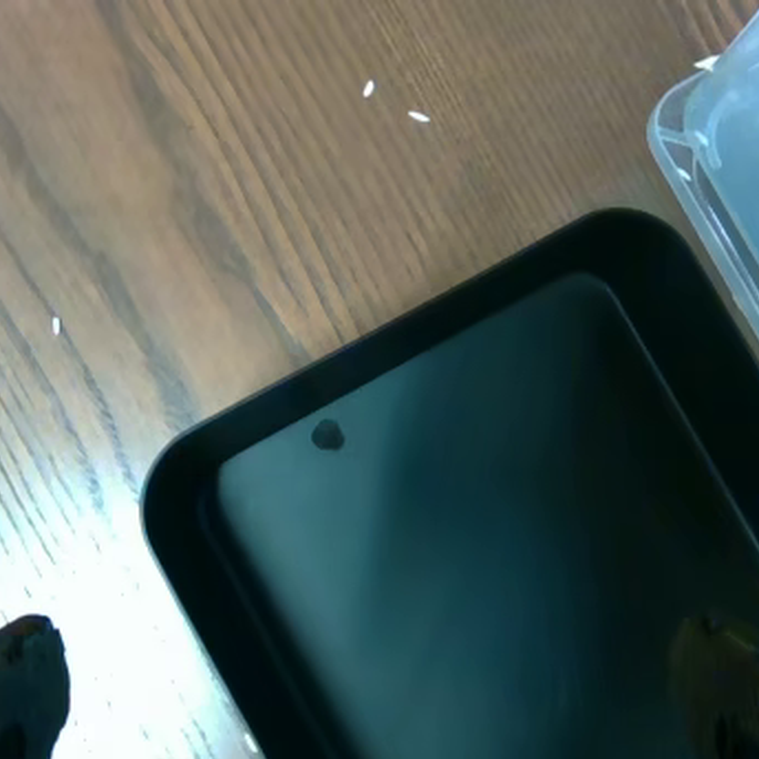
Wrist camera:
hand lateral shift for the black tray located at (451,526) = 3 centimetres right.
forward distance from fingertips along the gripper's pointing direction to the black tray located at (451,526) = 14 centimetres.
